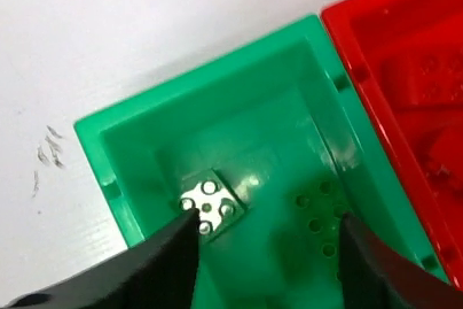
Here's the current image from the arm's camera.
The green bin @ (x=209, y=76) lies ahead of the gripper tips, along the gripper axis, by 7.6 centimeters.
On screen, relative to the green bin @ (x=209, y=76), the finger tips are lower.
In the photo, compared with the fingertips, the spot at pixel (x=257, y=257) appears lower.
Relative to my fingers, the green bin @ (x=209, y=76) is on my left.
